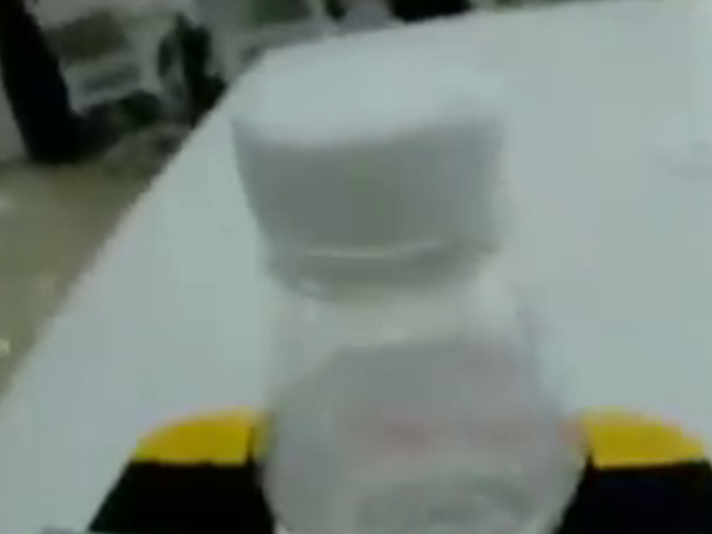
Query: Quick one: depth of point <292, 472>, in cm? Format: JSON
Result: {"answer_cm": 9.1}
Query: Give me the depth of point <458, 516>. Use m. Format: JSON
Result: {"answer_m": 0.084}
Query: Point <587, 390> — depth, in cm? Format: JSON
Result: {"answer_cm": 22.8}
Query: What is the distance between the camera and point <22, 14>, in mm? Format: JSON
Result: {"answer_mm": 2522}
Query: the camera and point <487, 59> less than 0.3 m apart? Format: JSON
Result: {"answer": false}
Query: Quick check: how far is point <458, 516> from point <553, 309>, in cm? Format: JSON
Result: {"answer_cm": 21.0}
